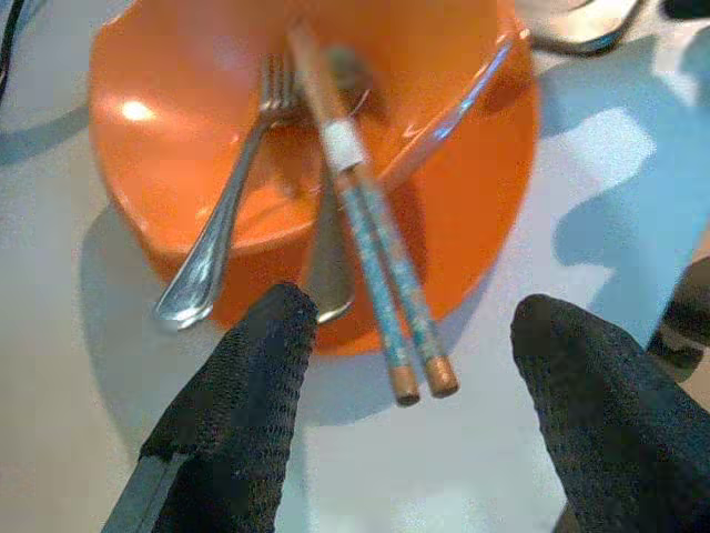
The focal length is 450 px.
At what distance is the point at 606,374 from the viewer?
69mm

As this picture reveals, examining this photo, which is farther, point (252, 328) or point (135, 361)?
point (135, 361)

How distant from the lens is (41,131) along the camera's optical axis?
1.045 ft

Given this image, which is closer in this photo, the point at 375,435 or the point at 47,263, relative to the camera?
the point at 375,435

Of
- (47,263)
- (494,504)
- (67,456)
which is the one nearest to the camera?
(494,504)

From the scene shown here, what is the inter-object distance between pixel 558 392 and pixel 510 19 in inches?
5.29

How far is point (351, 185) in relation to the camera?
0.143 m

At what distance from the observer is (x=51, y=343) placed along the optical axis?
9.98 inches

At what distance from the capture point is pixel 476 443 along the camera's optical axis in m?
0.182

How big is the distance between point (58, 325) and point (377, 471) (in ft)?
0.657

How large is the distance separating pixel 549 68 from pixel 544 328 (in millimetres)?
191

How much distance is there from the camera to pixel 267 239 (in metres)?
0.166

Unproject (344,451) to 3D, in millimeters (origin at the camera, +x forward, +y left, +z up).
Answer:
(193, 5, -80)

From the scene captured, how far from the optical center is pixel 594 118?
0.215 m

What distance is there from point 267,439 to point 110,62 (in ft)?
0.725

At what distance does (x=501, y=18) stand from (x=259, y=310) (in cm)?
13.8

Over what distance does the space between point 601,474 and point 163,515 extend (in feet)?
0.205

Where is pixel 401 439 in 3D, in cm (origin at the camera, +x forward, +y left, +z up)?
(18.9, -1.9, -7.3)

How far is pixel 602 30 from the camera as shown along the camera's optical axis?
0.730 feet

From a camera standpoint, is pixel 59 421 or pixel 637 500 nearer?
pixel 637 500

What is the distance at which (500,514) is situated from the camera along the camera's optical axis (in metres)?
0.173

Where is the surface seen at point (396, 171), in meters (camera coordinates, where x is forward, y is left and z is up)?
(0.161, -0.015, 0.034)

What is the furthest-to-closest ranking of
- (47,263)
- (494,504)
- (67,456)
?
(47,263) → (67,456) → (494,504)
